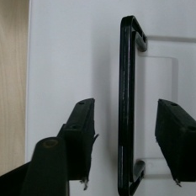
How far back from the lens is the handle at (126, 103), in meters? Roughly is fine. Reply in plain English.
The handle at (126, 103) sits 0.08 meters from the camera.
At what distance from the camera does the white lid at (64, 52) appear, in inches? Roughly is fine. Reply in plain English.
From where the picture was taken, the white lid at (64, 52) is about 6 inches away.
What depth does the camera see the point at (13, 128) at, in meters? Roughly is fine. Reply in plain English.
Looking through the camera, the point at (13, 128) is about 0.28 meters away.
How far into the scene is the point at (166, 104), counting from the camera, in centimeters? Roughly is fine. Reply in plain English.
Relative to the camera, the point at (166, 104) sits at a depth of 9 centimeters.
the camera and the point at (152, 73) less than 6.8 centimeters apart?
no
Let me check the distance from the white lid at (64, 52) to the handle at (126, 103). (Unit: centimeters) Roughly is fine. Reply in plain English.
The direct distance between the white lid at (64, 52) and the handle at (126, 103) works out to 8 centimeters.
